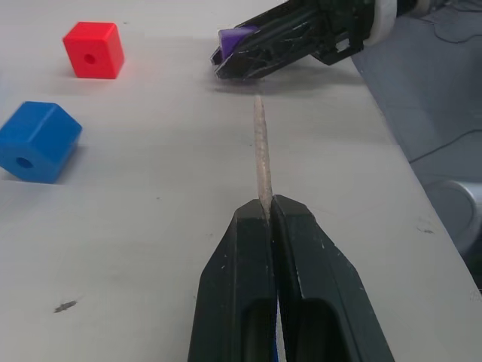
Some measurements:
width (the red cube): 0.038 m
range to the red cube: 0.197 m
